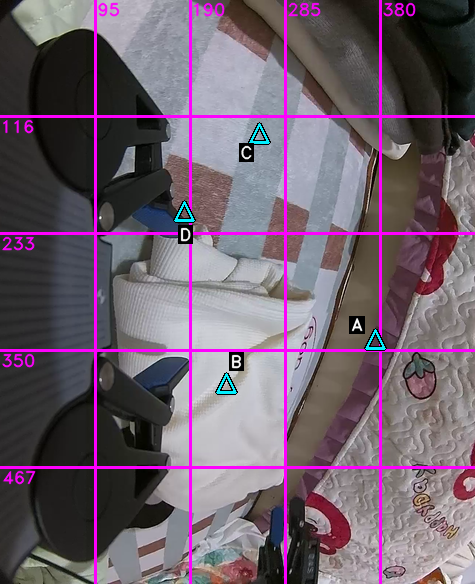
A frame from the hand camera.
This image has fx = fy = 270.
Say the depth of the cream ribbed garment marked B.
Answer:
7.7 inches
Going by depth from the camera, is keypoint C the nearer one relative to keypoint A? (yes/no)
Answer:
yes
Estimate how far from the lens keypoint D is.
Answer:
8.3 inches
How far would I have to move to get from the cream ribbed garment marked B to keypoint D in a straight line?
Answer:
5.5 inches
